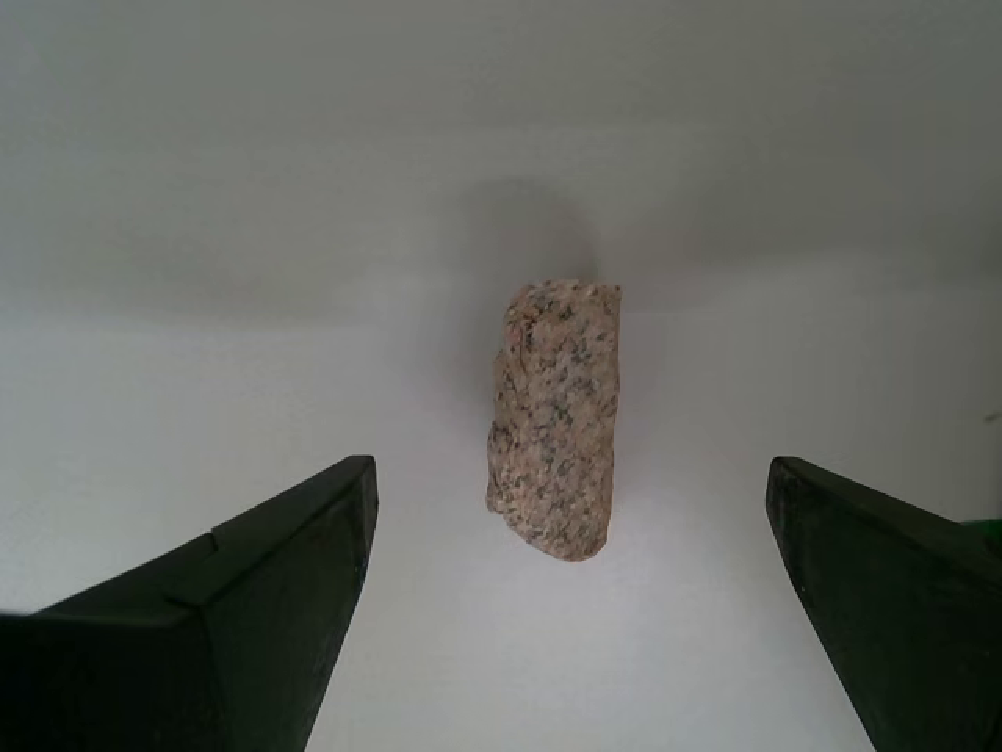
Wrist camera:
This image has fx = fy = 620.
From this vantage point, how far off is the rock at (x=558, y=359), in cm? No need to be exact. 12
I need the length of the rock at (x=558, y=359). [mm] 56
